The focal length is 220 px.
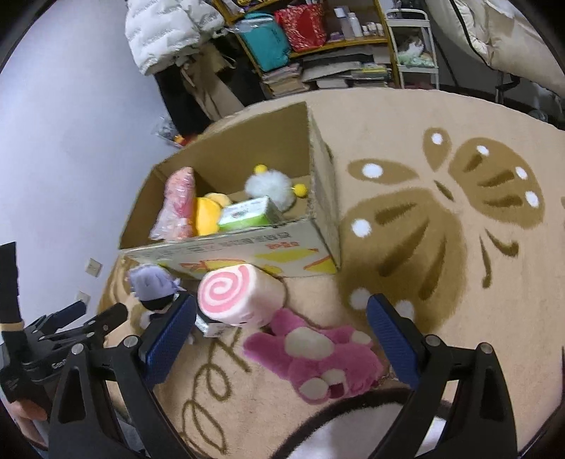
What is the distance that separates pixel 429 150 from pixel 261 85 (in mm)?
1075

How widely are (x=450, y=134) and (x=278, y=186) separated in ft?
0.91

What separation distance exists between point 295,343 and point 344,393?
6.1 cm

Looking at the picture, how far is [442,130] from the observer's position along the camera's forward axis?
239 millimetres

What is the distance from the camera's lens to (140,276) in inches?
8.46

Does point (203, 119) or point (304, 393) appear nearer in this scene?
point (304, 393)

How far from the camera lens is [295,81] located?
2.977ft

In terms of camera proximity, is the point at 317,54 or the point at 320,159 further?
the point at 317,54

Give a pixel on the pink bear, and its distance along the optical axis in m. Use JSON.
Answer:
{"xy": [317, 359], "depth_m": 0.145}

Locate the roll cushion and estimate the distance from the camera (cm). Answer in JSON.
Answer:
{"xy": [236, 293], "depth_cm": 18.3}

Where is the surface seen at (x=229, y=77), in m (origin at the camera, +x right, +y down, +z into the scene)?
(-0.287, -0.855, 0.943)

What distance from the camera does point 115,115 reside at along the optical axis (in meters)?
0.80

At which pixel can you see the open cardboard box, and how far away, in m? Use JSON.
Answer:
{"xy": [247, 247], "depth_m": 0.163}

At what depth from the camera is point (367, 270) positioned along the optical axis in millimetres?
204

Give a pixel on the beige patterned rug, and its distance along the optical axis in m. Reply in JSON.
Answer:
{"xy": [441, 230], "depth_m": 0.185}

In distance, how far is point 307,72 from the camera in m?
0.88

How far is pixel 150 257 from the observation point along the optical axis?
20.4 centimetres

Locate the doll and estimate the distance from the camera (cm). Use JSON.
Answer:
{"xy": [153, 284], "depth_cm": 21.4}

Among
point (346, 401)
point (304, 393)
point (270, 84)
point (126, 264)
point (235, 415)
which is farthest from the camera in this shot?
point (270, 84)

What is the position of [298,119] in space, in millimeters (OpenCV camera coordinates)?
(18, -121, 208)

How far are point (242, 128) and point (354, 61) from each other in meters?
0.99

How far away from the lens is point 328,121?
0.35 metres
